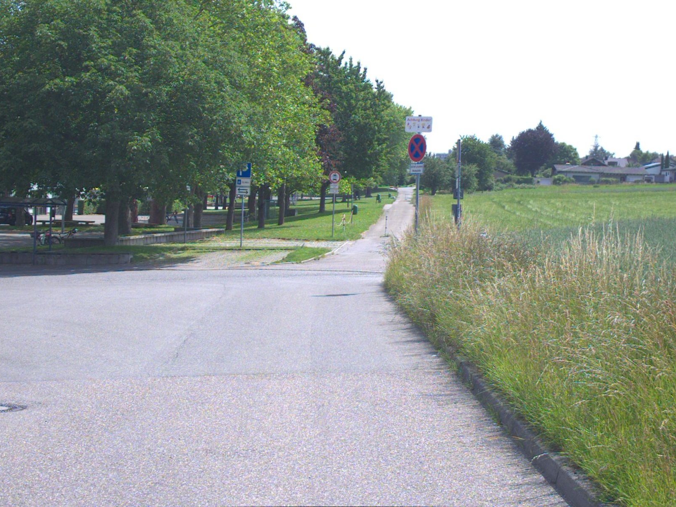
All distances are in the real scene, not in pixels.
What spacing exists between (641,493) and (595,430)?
1.56m

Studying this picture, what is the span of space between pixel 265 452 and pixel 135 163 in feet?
133

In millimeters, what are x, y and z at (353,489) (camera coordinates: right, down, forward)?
(90, 1379, 8537)

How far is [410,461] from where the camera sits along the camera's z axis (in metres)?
9.63

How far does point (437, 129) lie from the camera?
30113 mm

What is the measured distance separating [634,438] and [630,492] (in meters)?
0.41

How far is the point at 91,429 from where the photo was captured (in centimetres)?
1113

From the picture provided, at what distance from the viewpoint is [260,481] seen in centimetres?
882

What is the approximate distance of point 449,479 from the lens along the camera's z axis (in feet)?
29.0

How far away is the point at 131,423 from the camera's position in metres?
11.5

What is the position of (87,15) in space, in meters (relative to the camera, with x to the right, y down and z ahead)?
(-8.85, -8.35, 51.04)

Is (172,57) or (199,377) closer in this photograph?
(199,377)

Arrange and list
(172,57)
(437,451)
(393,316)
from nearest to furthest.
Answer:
(437,451) < (393,316) < (172,57)

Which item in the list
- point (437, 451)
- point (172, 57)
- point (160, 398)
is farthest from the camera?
point (172, 57)

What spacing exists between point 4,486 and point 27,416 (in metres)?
3.57

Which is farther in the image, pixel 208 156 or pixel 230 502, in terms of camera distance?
pixel 208 156

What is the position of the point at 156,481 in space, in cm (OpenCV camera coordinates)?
(-111, 137, 880)

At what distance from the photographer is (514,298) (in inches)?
537

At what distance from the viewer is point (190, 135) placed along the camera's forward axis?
52.3 m

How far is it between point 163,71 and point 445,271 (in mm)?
32025

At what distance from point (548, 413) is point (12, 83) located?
45.0m

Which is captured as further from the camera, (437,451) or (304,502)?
(437,451)

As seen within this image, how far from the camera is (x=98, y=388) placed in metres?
14.2
